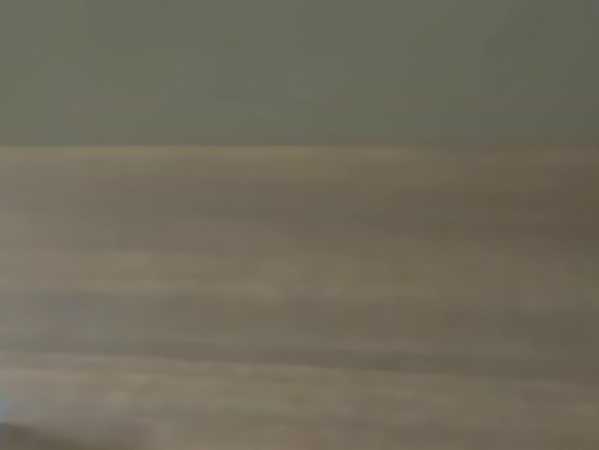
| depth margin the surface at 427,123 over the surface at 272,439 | 232 mm |
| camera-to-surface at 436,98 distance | 610 mm |
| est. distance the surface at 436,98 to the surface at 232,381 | 262 mm |
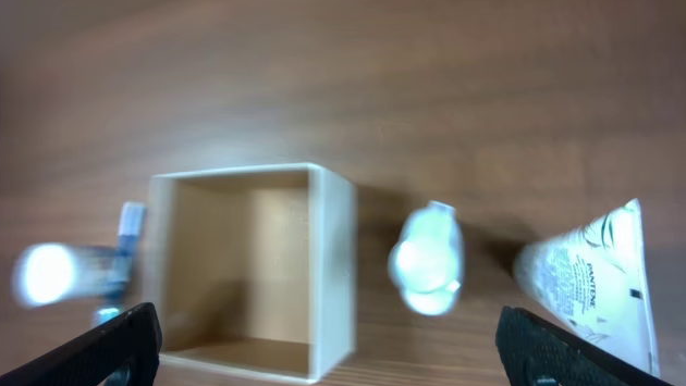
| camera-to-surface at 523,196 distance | 347 mm |
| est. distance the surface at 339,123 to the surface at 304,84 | 74 mm |
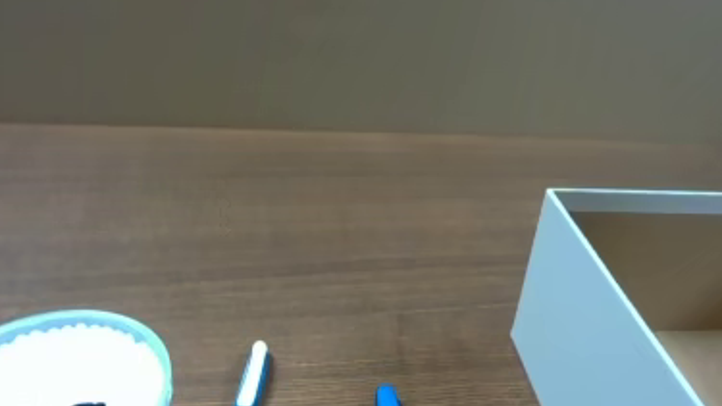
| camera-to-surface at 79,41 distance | 560 mm |
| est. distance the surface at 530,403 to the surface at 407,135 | 353 mm |
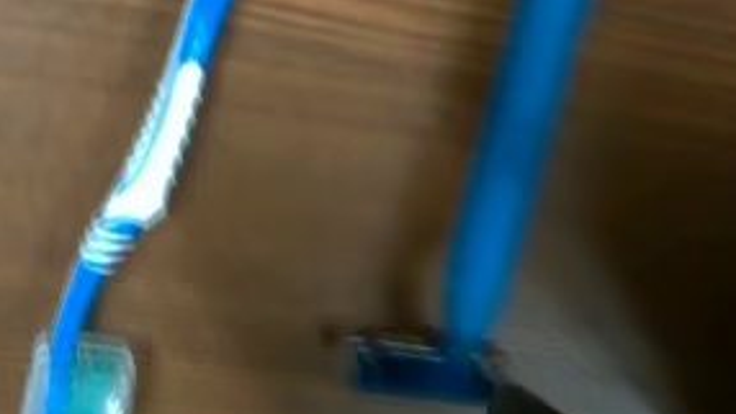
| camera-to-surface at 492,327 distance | 201 mm |
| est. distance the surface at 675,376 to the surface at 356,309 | 86 mm |
